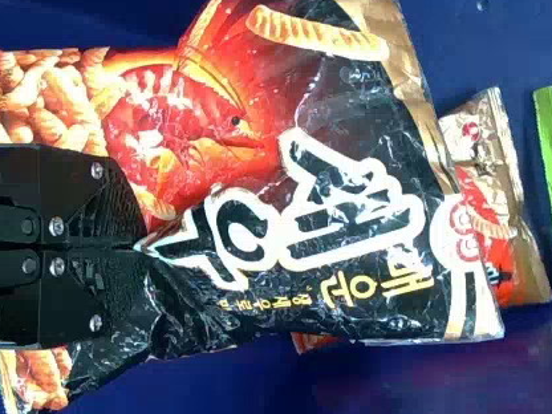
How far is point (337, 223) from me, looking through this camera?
It's 0.130 m away.

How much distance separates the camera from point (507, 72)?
Close to 0.244 m.

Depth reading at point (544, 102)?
I'd say 0.233 m.

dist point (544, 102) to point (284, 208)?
Estimated: 0.164 m.

